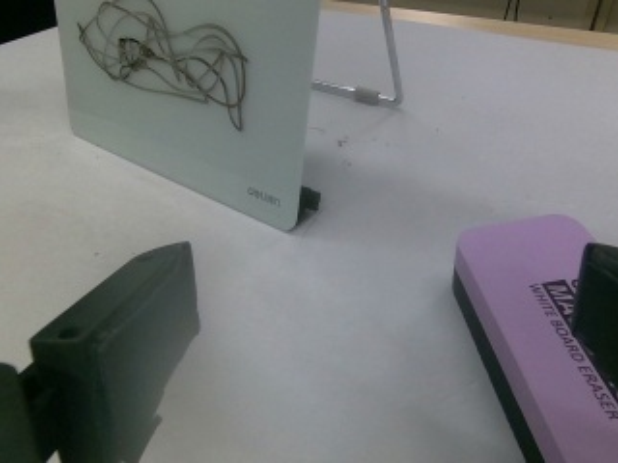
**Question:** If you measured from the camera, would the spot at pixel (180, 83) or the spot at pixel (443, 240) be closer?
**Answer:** the spot at pixel (443, 240)

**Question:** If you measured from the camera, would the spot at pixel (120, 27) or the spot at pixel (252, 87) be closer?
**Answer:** the spot at pixel (252, 87)

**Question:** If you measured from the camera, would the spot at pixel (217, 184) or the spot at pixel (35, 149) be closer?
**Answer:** the spot at pixel (217, 184)

